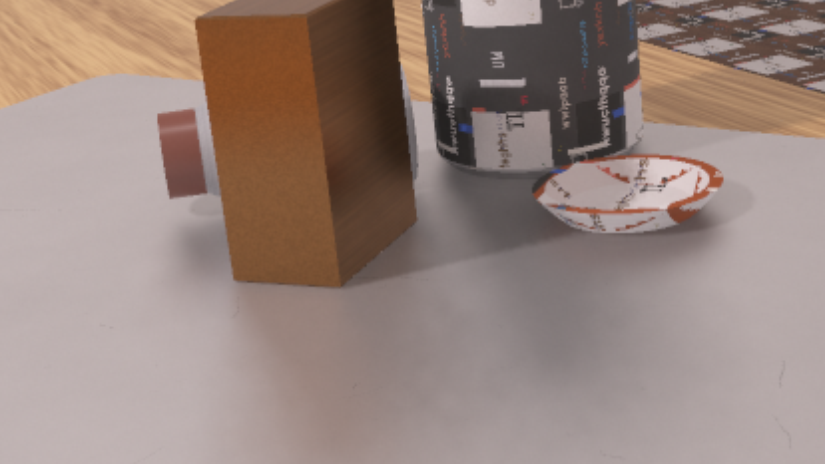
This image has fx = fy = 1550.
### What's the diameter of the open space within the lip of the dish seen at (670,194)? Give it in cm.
5

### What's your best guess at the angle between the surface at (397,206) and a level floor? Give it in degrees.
90

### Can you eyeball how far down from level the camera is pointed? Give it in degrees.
19

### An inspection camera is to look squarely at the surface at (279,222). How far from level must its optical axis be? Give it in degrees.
0

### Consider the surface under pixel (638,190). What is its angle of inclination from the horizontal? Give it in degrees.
2

